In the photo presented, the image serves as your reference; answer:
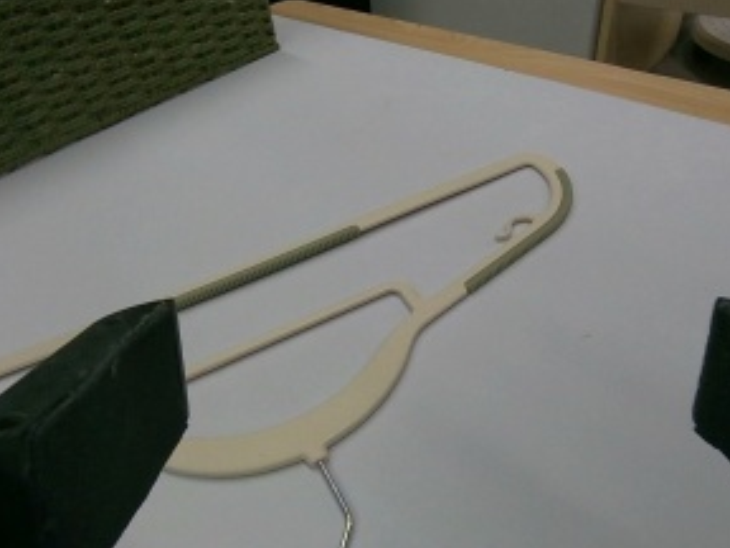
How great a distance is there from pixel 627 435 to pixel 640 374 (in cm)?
3.1

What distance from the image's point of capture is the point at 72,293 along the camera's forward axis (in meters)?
0.308

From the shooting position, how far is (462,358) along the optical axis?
242 millimetres

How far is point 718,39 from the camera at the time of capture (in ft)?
4.969

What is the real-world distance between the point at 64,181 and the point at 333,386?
0.279 m

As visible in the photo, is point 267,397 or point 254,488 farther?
point 267,397

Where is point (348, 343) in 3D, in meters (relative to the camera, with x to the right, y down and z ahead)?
(-0.007, 0.033, 0.257)

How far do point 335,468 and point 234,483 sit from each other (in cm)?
4.0

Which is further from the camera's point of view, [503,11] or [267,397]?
[503,11]

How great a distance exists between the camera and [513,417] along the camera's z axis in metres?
0.217

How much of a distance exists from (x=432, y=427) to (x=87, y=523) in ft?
0.546

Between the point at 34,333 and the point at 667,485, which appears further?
the point at 34,333

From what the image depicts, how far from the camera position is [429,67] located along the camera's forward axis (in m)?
0.474

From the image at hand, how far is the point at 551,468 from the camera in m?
0.200

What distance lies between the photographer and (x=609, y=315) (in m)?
0.249

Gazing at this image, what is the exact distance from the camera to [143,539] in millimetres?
201

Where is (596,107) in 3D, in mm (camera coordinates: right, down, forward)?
(166, -119, 388)

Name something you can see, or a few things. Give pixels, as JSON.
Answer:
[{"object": "hook wire", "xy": [348, 521]}]
